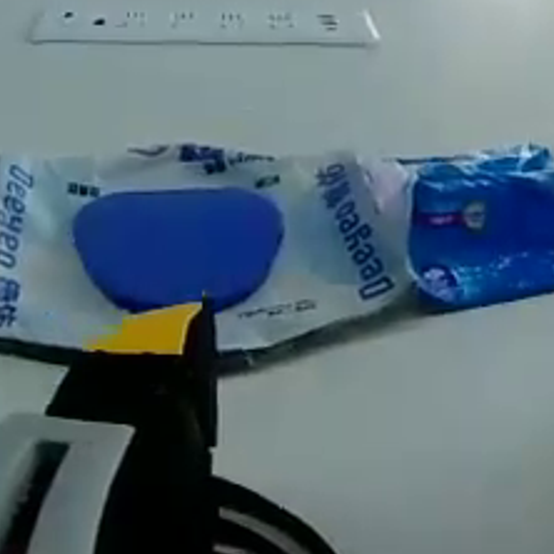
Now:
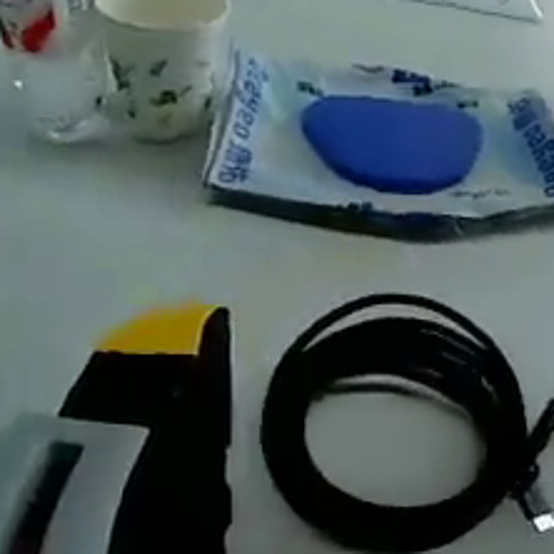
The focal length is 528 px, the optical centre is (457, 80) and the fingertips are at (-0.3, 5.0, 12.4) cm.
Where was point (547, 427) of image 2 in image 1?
out of view
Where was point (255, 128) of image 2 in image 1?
[22, 252]
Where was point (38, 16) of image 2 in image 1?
out of view
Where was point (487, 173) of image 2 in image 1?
[289, 276]
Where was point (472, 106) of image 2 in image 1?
[273, 182]
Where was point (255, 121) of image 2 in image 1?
[21, 243]
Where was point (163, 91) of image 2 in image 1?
out of view
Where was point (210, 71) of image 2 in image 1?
out of view
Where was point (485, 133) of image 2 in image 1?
[286, 220]
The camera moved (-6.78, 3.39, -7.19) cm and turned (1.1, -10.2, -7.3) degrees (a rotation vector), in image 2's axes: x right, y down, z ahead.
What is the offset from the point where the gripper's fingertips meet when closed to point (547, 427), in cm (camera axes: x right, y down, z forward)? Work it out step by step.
In image 1: out of view, so can't triangulate
Estimated depth ≈ 18.6 cm
Right of the camera ≈ 3.8 cm
Down from the camera ≈ 14.7 cm
From the fingertips = (right, down, depth) - fingertips = (3.8, 14.7, 18.6) - (-0.3, 5.0, 12.4) = (4.1, 9.7, 6.2) cm
Would closing now pinch that exact spot? no
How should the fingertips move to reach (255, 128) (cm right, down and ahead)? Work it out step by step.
In image 1: (22, 252)
Lens distortion: too large to triangulate
Estimated depth ≈ 28.1 cm
Right of the camera ≈ -11.4 cm
Down from the camera ≈ 2.7 cm
From the fingertips = (right, down, depth) - fingertips = (-11.4, 2.7, 28.1) - (-0.3, 5.0, 12.4) = (-11.1, -2.3, 15.7) cm
Would closing now pinch that exact spot? no
